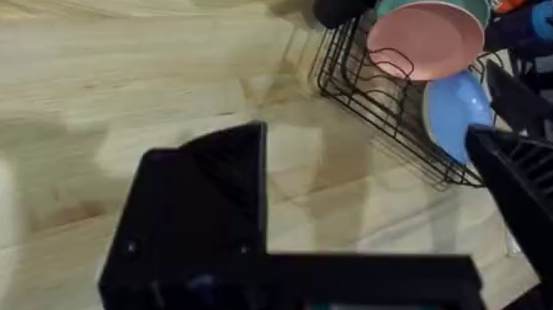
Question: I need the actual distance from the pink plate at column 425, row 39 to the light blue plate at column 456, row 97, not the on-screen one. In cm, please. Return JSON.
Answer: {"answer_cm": 16.3}

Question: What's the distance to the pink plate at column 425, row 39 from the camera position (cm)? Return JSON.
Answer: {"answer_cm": 72.6}

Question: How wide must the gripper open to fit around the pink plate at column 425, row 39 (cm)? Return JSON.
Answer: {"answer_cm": 17.5}

